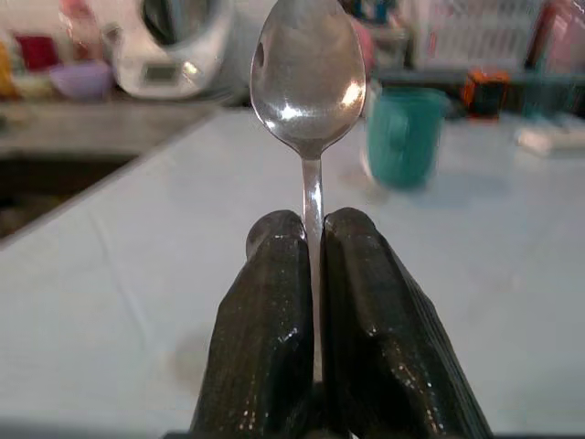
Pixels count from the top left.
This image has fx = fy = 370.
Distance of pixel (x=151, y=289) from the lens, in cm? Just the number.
23.3

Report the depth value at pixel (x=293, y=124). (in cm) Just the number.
12.2

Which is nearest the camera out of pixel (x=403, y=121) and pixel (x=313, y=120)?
pixel (x=313, y=120)

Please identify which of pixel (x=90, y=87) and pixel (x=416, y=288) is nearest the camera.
pixel (x=416, y=288)

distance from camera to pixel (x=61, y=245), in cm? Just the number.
28.1

